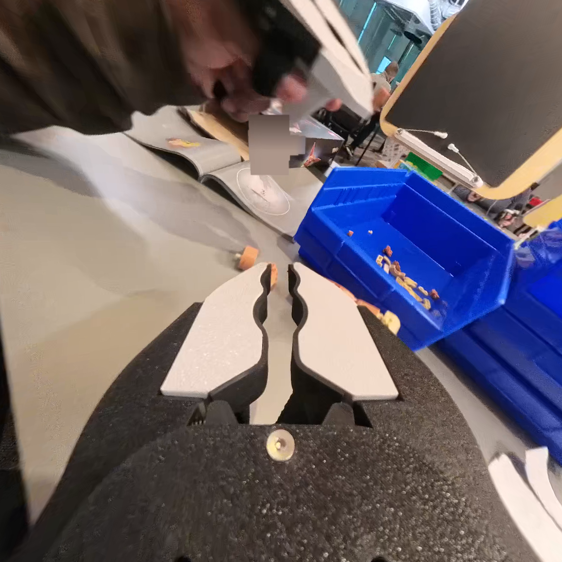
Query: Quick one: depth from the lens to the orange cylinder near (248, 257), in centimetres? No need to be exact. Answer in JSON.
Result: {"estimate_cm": 28}
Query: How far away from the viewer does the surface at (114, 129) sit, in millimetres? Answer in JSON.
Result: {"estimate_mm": 247}
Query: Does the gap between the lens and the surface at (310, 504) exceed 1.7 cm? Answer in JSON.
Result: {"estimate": true}
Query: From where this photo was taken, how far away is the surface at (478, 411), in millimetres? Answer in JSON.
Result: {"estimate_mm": 287}
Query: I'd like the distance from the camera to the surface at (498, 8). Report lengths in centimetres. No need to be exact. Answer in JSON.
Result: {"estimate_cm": 44}
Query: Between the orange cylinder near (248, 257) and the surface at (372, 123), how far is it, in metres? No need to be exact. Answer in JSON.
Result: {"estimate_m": 4.18}
